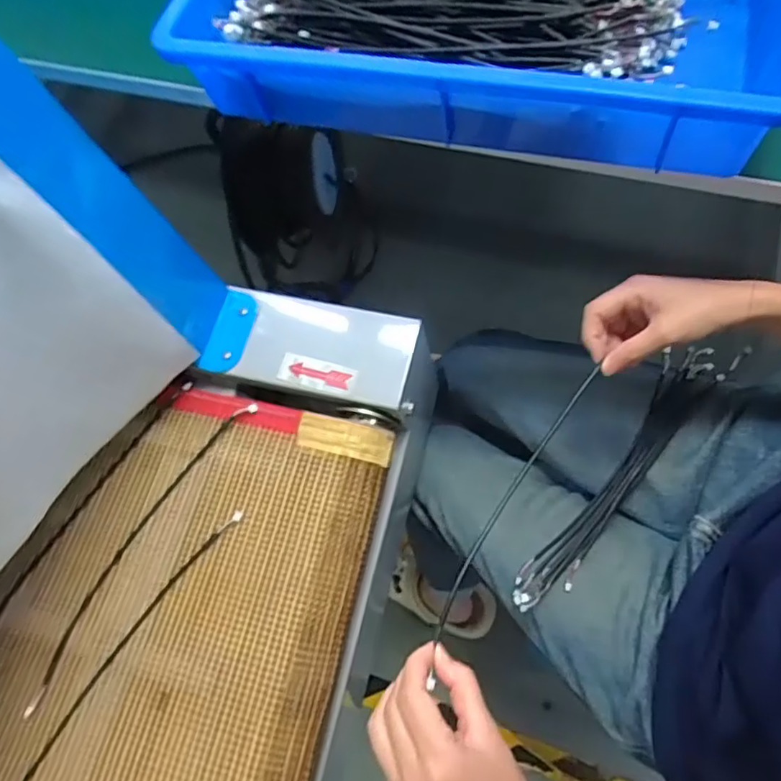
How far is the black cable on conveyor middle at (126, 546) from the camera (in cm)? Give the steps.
Endpoints: (251, 403), (23, 712)
True size ≈ 31.9 cm
Size in the image = √((251 - 23)² + (712 - 403)²) = 384 px
Focal length ≈ 570 px
Distance from the camera = focal length × true size / size in the image = 570 × 31.9 / 384 = 47.4 cm
